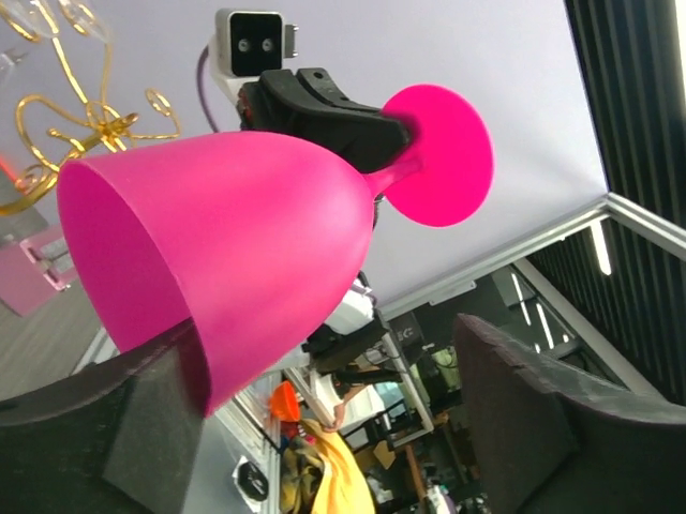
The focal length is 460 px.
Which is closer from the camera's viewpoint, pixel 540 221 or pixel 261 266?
pixel 261 266

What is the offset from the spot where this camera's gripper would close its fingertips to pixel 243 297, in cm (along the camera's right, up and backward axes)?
(-2.3, 0.8, 2.7)

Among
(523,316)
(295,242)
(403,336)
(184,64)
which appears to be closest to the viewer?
(295,242)

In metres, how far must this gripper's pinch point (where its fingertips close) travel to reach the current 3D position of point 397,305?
0.821

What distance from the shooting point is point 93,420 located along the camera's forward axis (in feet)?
0.235

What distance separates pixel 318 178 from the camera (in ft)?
0.498

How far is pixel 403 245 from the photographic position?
2.998ft

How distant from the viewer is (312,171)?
0.152m

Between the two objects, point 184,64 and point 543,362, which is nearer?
point 543,362

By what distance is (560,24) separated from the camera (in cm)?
76.1

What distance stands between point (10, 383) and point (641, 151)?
9.421 ft

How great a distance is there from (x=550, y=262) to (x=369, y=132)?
174.65 inches

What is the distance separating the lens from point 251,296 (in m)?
0.124

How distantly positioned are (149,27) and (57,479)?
77.2cm

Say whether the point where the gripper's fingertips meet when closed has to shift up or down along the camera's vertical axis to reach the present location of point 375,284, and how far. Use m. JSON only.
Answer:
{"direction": "down", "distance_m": 0.037}

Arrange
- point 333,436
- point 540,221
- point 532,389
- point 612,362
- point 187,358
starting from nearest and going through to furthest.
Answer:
1. point 532,389
2. point 187,358
3. point 540,221
4. point 333,436
5. point 612,362

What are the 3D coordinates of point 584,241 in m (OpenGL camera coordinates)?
(1.914, 0.123, -3.650)

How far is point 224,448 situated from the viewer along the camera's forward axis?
0.935 m

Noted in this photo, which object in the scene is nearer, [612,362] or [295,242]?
[295,242]

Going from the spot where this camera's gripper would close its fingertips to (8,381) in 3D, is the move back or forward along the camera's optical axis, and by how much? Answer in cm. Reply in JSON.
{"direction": "forward", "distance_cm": 41.3}

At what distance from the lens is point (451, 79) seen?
2.576 ft

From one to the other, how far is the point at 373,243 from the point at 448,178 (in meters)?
0.672

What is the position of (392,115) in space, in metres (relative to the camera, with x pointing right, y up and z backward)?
(0.026, 0.074, -0.240)

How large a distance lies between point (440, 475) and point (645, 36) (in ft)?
9.580

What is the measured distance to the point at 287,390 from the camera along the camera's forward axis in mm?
1263

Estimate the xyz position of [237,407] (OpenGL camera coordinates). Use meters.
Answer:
(-0.244, -0.348, -1.067)

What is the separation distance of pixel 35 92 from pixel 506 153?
2.593ft
